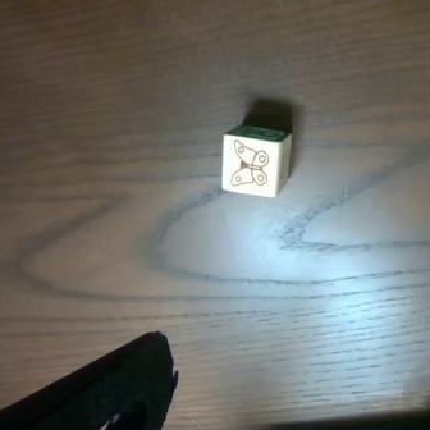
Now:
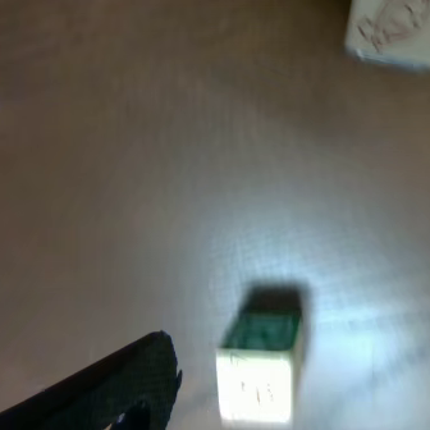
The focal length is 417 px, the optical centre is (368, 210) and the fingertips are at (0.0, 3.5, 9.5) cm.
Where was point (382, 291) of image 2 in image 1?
[357, 115]
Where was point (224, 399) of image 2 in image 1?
[226, 173]
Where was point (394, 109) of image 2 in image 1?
out of view
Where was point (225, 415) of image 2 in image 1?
[226, 187]
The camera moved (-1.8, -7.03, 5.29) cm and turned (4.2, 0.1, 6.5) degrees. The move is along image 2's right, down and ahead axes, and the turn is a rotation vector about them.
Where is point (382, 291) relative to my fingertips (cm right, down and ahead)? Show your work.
Match in image 1: (357, 115)
Lens distortion: small
Without the rotation = (357, 115) rotated by (-4.2, -0.1, -6.5) degrees = (348, 148)
Disparity in y = 148 - 291 = -143 px
Pixels from centre = 148 - 210 = -62 px
Depth = (focal length · move down - pixels from centre · move ahead) / disparity = (417 · (-7.03) - (-62) · 5.29) / (-143) = (-2931.51 - (-327.98)) / (-143) = -2603.53 / (-143) = 18.2 cm
Right of the camera = (x - centre x) · depth / focal length = (382 - 368) · 18.2 / 417 = 0.6 cm
Down from the camera = (y - centre y) · depth / focal length = (291 - 210) · 18.2 / 417 = 3.5 cm
Offset = (right, down, depth) - fingertips = (0.6, 3.5, 18.2) - (0.0, 3.5, 9.5) = (0.6, 0.0, 8.7) cm
Is that point where the fingertips would close? no
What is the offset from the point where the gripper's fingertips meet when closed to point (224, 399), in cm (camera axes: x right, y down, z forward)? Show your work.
Match in image 1: (226, 173)
Lens distortion: small
Without the rotation = (226, 173) rotated by (-4.2, -0.1, -6.5) degrees = (224, 220)
Disparity in y = 220 - 399 = -179 px
Pixels from centre = 220 - 210 = 10 px
Depth = (focal length · move down - pixels from centre · move ahead) / disparity = (417 · (-7.03) - 10 · 5.29) / (-179) = (-2931.51 - 52.9) / (-179) = -2984.41 / (-179) = 16.7 cm
Right of the camera = (x - centre x) · depth / focal length = (224 - 368) · 16.7 / 417 = -5.8 cm
Down from the camera = (y - centre y) · depth / focal length = (399 - 210) · 16.7 / 417 = 7.6 cm
Offset = (right, down, depth) - fingertips = (-5.8, 7.6, 16.7) - (0.0, 3.5, 9.5) = (-5.8, 4.1, 7.2) cm
Is that point where the fingertips would close? no
